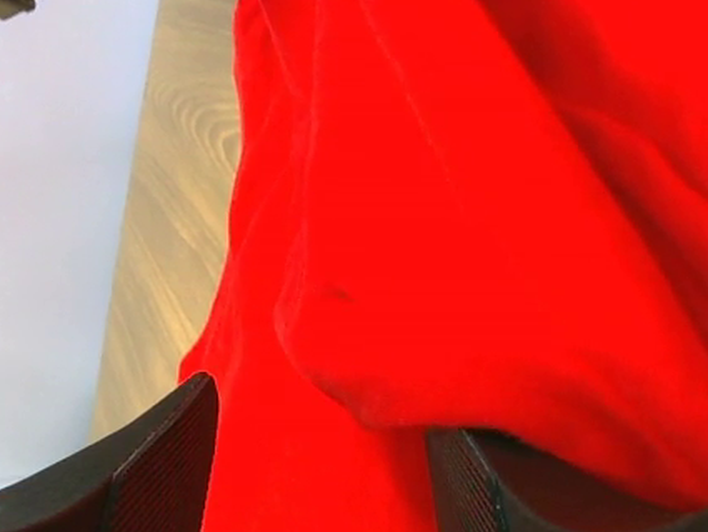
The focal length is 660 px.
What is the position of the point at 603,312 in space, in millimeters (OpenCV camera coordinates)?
(39, 7, 101)

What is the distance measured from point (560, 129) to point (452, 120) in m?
0.019

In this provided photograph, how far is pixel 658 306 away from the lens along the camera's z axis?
97 millimetres

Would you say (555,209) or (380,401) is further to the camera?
(380,401)

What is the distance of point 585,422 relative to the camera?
0.102m

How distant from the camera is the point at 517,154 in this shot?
11.4cm

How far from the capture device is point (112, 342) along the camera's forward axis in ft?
1.588

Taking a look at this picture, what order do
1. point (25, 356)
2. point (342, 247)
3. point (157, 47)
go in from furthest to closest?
point (25, 356), point (157, 47), point (342, 247)

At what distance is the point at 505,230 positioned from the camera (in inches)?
4.51

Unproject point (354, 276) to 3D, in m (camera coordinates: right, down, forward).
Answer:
(0.000, 0.002, 0.147)

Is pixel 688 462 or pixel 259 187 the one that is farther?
pixel 259 187

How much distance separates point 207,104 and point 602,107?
0.249m

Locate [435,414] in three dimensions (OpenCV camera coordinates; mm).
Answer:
(15, 28, 121)

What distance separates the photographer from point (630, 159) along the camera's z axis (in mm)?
109

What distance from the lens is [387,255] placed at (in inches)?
5.59

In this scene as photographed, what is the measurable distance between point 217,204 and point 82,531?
23.9 centimetres

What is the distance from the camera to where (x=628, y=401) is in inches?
3.76

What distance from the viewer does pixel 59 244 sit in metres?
0.520

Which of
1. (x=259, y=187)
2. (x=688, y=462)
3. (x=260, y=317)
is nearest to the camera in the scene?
(x=688, y=462)

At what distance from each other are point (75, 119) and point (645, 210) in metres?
0.471

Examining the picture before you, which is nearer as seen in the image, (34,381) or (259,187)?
(259,187)
